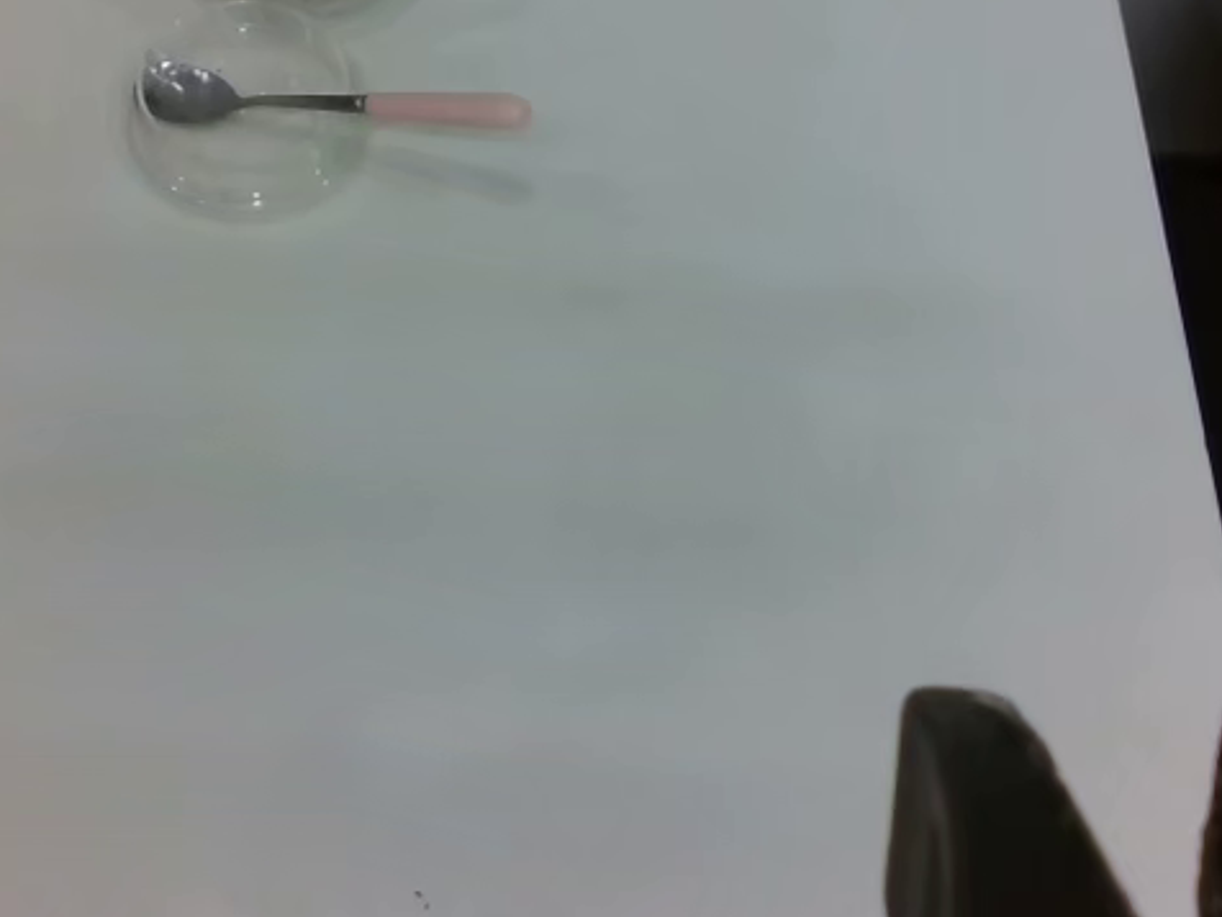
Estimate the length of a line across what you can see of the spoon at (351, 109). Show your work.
Actual span: about 13.8 cm
Endpoints: (139, 88), (525, 127)
Span in pixels = sqrt((525 - 139)^2 + (127 - 88)^2) = 388 px
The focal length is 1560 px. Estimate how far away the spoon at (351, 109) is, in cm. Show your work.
Distance = focal length * actual span / span in pixels = 1560 * 13.8 / 388 = 55.5 cm
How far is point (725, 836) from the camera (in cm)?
44.9
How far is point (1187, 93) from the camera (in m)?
0.955
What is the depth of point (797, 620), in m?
0.480
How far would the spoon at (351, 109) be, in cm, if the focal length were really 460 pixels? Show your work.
Distance = focal length * actual span / span in pixels = 460 * 13.8 / 388 = 16.4 cm
